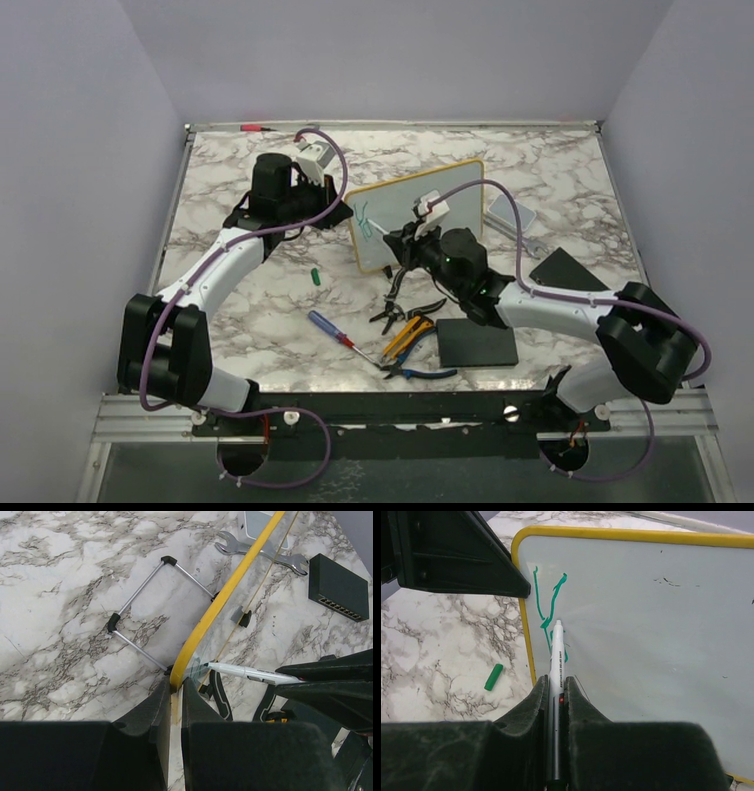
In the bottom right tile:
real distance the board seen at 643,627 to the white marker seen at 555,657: 6.8 centimetres.
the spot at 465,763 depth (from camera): 3.4 centimetres.
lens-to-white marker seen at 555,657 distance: 15.4 centimetres.
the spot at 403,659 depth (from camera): 39.5 centimetres.
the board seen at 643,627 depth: 16.5 centimetres.
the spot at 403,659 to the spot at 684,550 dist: 45.1 centimetres.
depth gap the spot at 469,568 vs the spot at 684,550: 3.3 centimetres.
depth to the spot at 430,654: 39.0 centimetres.
